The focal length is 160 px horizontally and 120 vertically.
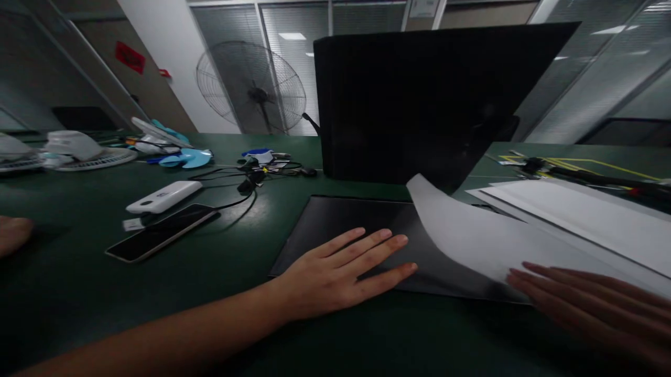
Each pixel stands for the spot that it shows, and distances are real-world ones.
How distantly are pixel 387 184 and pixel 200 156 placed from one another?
2.435 ft

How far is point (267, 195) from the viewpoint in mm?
461

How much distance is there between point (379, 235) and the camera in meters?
0.198

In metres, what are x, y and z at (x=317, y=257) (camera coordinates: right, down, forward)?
(-0.026, 0.109, 0.191)

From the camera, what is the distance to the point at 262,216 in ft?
1.241

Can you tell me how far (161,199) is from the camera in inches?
15.78

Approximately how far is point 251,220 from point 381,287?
315 millimetres

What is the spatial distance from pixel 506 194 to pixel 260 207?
0.692 m

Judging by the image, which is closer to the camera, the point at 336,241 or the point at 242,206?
the point at 336,241

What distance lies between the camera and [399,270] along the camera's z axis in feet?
0.602

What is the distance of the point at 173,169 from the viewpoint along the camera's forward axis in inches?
25.40

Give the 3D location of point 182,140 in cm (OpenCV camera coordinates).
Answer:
(-80.2, -31.9, 83.8)

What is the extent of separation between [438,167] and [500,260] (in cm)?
28.8

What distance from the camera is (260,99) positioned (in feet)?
4.775

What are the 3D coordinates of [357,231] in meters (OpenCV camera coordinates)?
(0.022, 0.074, 0.206)

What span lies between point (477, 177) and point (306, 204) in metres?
0.591

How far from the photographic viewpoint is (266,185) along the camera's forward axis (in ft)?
1.704

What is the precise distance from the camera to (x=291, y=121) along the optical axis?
2.651 m

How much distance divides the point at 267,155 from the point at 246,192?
265 mm
